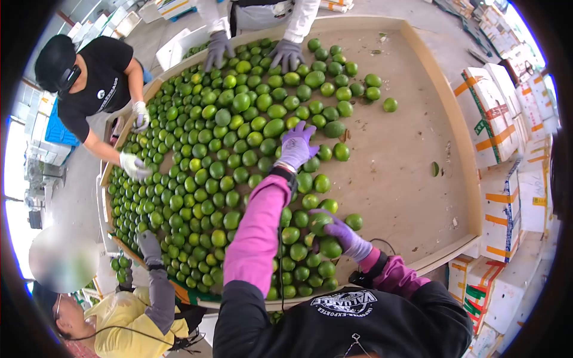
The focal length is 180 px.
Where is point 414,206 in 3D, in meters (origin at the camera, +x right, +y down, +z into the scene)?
(0.444, 0.112, 0.515)

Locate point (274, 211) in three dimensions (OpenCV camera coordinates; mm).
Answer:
(-23, 80, 380)

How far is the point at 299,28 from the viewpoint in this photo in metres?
0.512

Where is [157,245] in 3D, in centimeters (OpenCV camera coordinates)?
(-47.2, 26.7, 51.7)

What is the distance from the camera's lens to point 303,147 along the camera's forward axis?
0.461 metres

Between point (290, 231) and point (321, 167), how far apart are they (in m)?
0.218

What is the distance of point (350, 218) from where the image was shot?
51.2 cm

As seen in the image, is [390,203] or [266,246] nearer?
[266,246]

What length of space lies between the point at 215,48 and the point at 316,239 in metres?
0.725

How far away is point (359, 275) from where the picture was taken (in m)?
0.377

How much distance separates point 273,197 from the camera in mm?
385

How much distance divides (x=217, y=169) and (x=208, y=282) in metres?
0.418

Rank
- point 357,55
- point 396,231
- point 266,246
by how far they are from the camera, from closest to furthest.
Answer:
1. point 266,246
2. point 396,231
3. point 357,55

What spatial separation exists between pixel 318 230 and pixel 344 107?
15.31 inches

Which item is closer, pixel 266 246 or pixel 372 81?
pixel 266 246

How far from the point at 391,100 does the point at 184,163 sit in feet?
2.536

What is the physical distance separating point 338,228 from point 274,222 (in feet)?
0.441

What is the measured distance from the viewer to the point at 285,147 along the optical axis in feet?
1.573

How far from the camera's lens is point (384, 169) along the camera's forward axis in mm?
540

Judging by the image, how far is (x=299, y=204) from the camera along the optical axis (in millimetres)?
542

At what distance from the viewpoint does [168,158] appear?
2.221 ft

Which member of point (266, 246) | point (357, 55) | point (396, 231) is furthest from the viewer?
point (357, 55)
